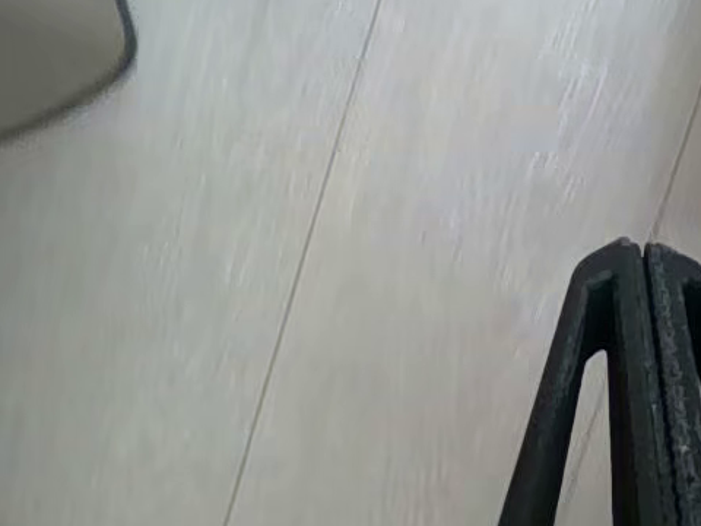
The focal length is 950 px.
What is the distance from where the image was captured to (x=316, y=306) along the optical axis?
1.994 feet

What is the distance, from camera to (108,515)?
2.080ft

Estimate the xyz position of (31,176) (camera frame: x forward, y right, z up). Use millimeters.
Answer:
(619, -184, 50)

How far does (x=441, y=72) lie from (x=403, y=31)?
33mm

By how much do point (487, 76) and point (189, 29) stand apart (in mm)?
178

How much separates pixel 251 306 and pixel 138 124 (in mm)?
126

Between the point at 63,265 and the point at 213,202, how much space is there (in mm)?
98

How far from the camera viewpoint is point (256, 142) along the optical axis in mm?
603

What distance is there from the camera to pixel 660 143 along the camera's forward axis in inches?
22.66

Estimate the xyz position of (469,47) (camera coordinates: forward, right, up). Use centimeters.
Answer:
(58.4, 7.4, 13.2)

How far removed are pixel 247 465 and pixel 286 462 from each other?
0.025m

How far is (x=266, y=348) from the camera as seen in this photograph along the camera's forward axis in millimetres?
613

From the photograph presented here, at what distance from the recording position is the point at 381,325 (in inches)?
23.81

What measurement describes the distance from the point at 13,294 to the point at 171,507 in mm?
161

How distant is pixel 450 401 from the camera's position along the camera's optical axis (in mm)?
605

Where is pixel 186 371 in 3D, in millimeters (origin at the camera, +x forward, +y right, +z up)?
(620, -98, -68)

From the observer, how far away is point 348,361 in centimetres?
60.9

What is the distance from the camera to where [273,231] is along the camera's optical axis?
1.991ft
